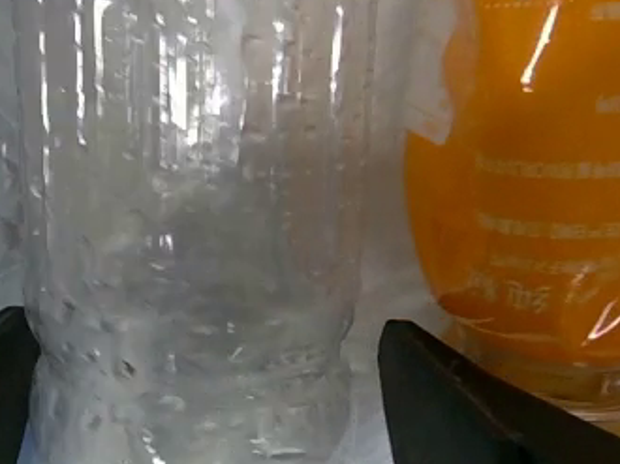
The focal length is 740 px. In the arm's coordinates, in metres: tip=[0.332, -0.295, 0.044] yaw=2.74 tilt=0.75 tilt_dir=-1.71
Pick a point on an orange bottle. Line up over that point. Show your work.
Orange bottle: at (573, 76)
Going straight down, the gripper lands at: (204, 331)
Gap right in the picture ≈ 0.060 m
Gap up in the picture ≈ 0.048 m
Picture right, in the arm's axes = (cos(yaw), sin(yaw)) = (cos(2.74), sin(2.74)) = (-0.920, 0.391)
Picture up, in the arm's axes = (-sin(yaw), cos(yaw)) = (-0.391, -0.920)
Move = gap right × picture right + gap up × picture up = 0.060 × (-0.920, 0.391) + 0.048 × (-0.391, -0.920) = (-0.074, -0.021) m
Goal = tip + move = (0.332, -0.295) + (-0.074, -0.021) = (0.258, -0.316) m
Length of the move = √((-0.074)² + (-0.021)²) = 0.077 m
Lined up already (within 0.02 m)? 0.077 ≥ 0.02, so no
